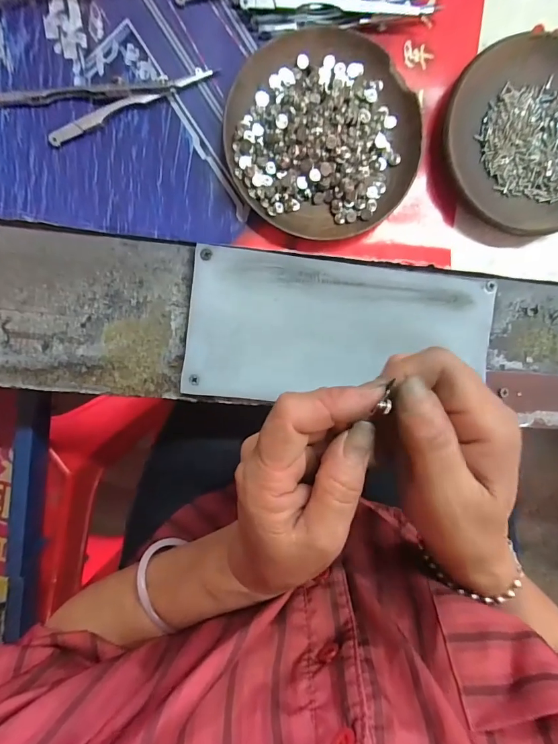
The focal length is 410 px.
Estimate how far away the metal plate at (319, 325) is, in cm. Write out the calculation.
Opposite edges: (187, 317), (488, 350)
True span: about 19.6 cm
Span in pixels = sqrt((488 - 187)^2 + (350 - 317)^2) = 303 px
Depth = focal length * true span / span in pixels = 410 * 19.6 / 303 = 26.5 cm
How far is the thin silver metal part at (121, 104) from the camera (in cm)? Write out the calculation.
Opposite edges: (48, 143), (210, 69)
True span: about 10.6 cm
Span in pixels = sqrt((210 - 48)^2 + (143 - 69)^2) = 178 px
Depth = focal length * true span / span in pixels = 410 * 10.6 / 178 = 24.4 cm
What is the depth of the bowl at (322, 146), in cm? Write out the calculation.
Opposite edges: (322, 27), (322, 241)
True span: about 12.8 cm
Span in pixels = 241 - 27 = 214 px
Depth = focal length * true span / span in pixels = 410 * 12.8 / 214 = 24.5 cm
